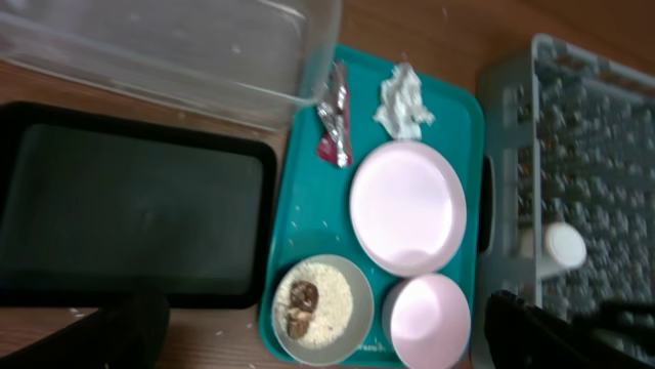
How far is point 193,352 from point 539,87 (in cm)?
66.8

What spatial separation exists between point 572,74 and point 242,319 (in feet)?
2.101

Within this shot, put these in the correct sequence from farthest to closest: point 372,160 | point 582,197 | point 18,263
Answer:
point 582,197, point 372,160, point 18,263

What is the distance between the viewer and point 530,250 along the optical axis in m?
0.437

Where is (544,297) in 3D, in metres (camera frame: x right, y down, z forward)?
(0.343, 0.178, 0.522)

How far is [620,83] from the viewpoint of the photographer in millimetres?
577

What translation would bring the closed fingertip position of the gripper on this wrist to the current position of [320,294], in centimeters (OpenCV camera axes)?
(-0.8, 9.8, 30.6)

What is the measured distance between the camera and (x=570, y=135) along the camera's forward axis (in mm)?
559

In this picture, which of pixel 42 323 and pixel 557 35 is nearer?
pixel 42 323

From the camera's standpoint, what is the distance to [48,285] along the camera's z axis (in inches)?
12.93

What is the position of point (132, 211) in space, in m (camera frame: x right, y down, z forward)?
(-0.214, 0.029, 0.362)

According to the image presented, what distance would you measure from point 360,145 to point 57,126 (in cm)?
35.2

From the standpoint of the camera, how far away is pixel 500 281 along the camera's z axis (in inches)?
18.25

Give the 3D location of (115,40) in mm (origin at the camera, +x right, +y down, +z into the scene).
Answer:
(-245, -166, 378)

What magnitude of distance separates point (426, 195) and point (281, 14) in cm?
32.5

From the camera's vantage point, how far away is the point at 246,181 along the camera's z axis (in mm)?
407

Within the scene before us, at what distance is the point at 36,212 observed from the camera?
1.092ft

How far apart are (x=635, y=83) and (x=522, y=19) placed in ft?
0.721

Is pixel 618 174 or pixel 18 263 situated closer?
pixel 18 263

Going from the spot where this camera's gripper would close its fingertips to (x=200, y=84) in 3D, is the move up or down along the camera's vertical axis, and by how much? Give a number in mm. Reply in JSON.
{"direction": "up", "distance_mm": 136}

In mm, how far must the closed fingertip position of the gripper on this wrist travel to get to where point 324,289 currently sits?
324

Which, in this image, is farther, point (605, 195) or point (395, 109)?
point (605, 195)

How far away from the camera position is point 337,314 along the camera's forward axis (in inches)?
15.97

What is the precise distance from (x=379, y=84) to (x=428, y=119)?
0.297ft

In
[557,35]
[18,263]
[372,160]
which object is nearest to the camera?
[18,263]

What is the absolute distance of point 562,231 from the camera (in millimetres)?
430

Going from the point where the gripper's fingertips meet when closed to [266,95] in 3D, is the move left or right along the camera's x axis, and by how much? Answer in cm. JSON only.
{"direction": "left", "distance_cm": 6.2}
